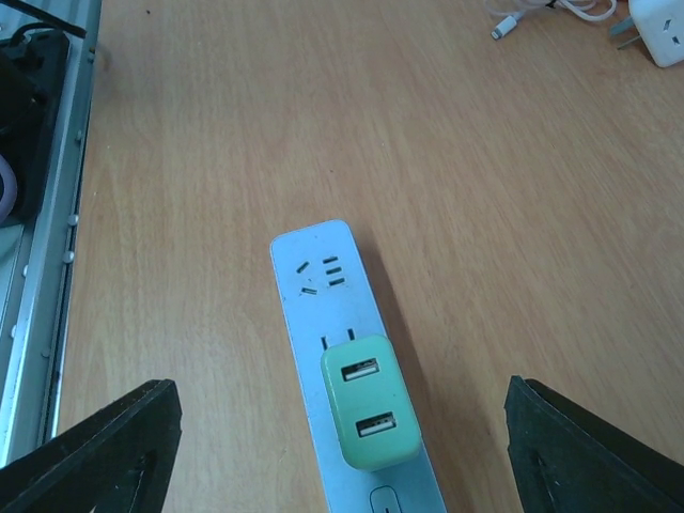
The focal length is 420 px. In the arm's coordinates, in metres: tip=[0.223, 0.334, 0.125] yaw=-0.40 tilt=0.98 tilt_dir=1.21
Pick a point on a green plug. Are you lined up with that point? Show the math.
Green plug: pixel (376, 422)
Where the gripper would land if lowered straight down: (350, 428)
Error right in the image ≈ 0.009 m
Error up in the image ≈ 0.002 m
Image right, in the arm's axes = (cos(yaw), sin(yaw)) = (cos(-0.40), sin(-0.40)) = (0.921, -0.389)
Image up, in the arm's axes = (-sin(yaw), cos(yaw)) = (0.389, 0.921)
Move = error right × image right + error up × image up = 0.009 × (0.921, -0.389) + 0.002 × (0.389, 0.921) = (0.009, -0.002) m
New position = tip + move = (0.223, 0.334) + (0.009, -0.002) = (0.232, 0.332) m
Distance to move = √(0.009² + (-0.002)²) = 0.009 m
Lined up (within 0.02 m)? 0.009 < 0.02, so yes
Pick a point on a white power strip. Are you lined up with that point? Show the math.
White power strip: pixel (326, 294)
Where the gripper would land if lowered straight down: (350, 428)
Error right in the image ≈ -0.013 m
Error up in the image ≈ 0.066 m
Image right, in the arm's axes = (cos(yaw), sin(yaw)) = (cos(-0.40), sin(-0.40)) = (0.921, -0.389)
Image up, in the arm's axes = (-sin(yaw), cos(yaw)) = (0.389, 0.921)
Move = error right × image right + error up × image up = -0.013 × (0.921, -0.389) + 0.066 × (0.389, 0.921) = (0.014, 0.066) m
New position = tip + move = (0.223, 0.334) + (0.014, 0.066) = (0.237, 0.400) m
Distance to move = √(0.014² + 0.066²) = 0.067 m
Lined up (within 0.02 m)? 0.067 ≥ 0.02, so no
